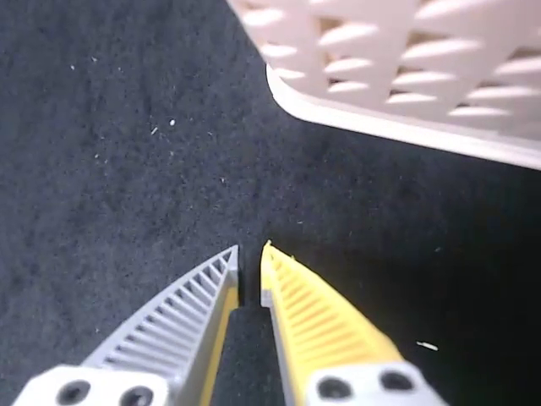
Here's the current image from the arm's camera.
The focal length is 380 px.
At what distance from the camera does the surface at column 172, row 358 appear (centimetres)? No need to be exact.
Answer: approx. 9 cm
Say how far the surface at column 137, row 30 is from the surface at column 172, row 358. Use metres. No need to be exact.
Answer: approx. 0.17 m
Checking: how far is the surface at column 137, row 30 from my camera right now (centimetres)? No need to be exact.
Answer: approx. 19 cm
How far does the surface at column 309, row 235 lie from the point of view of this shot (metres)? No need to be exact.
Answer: approx. 0.16 m
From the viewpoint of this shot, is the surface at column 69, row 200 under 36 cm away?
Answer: yes
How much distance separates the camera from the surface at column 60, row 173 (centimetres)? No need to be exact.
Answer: approx. 19 cm
